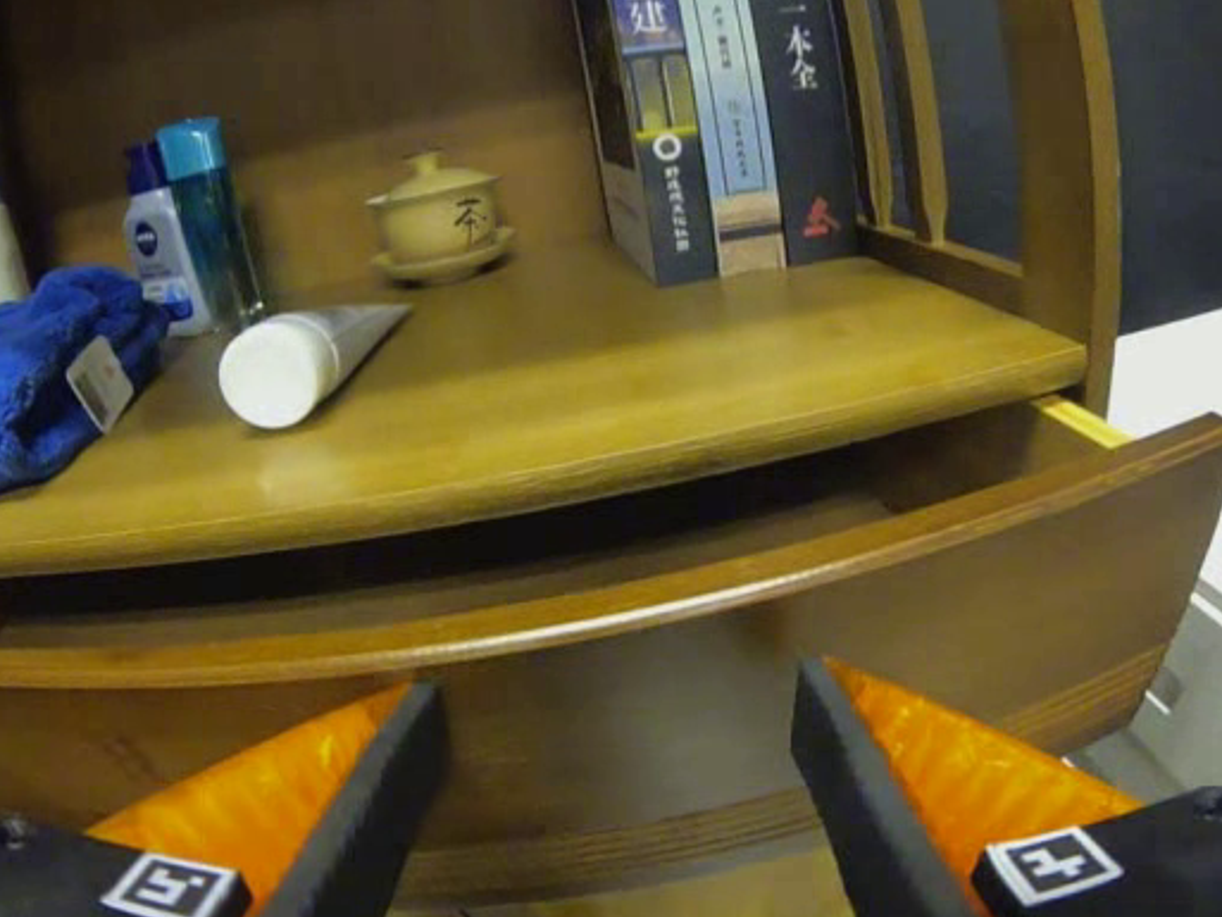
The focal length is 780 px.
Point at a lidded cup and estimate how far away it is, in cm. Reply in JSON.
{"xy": [439, 213], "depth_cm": 43.9}
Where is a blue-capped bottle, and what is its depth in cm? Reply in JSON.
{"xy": [203, 217], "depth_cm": 41.7}
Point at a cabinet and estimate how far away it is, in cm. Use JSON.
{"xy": [1056, 15], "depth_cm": 17.9}
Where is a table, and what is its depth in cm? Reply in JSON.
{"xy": [608, 408], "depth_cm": 23.8}
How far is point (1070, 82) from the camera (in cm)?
18.5
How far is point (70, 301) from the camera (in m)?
0.311
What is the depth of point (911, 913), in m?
0.064
